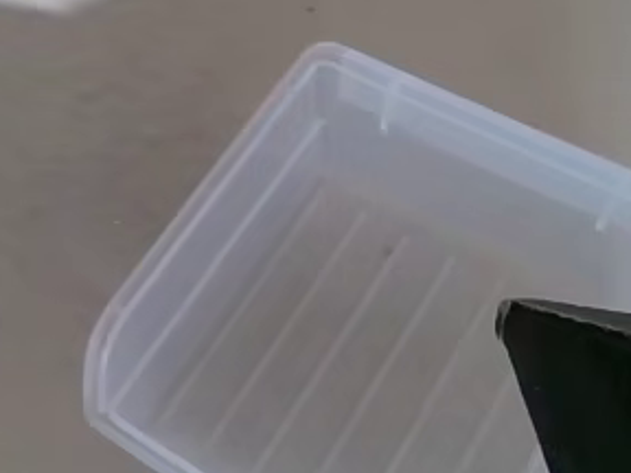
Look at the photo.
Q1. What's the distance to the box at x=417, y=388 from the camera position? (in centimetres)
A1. 24.6 centimetres

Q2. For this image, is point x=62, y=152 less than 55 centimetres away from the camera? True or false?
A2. True

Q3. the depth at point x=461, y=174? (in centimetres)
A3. 27.3 centimetres

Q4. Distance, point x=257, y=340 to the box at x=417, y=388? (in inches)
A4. 1.8 inches

